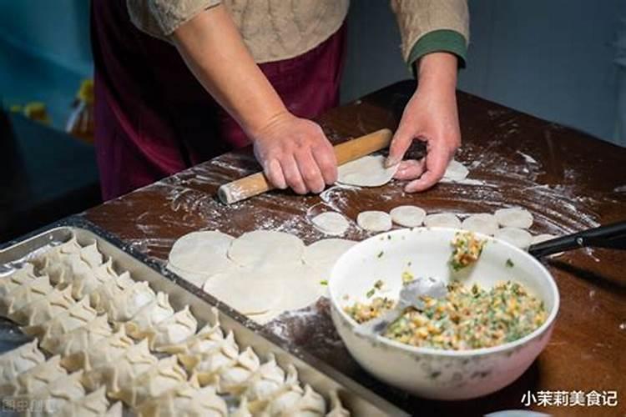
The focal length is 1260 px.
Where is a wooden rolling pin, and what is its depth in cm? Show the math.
Pixel: (340, 153)
Opposite edges: (219, 196), (391, 136)
Size in pixels = √((391 − 219)² + (196 − 136)²) = 182 px
Actual size ≈ 24.8 cm
Distance = focal length × actual size / size in pixels = 1260 × 24.8 / 182 = 171.7 cm
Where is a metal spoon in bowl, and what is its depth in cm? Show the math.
Pixel: (404, 303)
Opposite edges: (357, 334), (441, 279)
Size in pixels = √((441 − 357)² + (334 − 279)²) = 100 px
Actual size ≈ 10.3 cm
Distance = focal length × actual size / size in pixels = 1260 × 10.3 / 100 = 129.8 cm
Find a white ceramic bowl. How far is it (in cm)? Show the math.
Pixel: (434, 361)
Opposite edges: (329, 283), (546, 343)
Size in pixels = √((546 − 329)² + (343 − 283)²) = 225 px
Actual size ≈ 23.0 cm
Distance = focal length × actual size / size in pixels = 1260 × 23.0 / 225 = 128.8 cm
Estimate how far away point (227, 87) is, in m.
1.658
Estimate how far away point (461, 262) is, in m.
1.390
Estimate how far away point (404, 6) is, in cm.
185.3
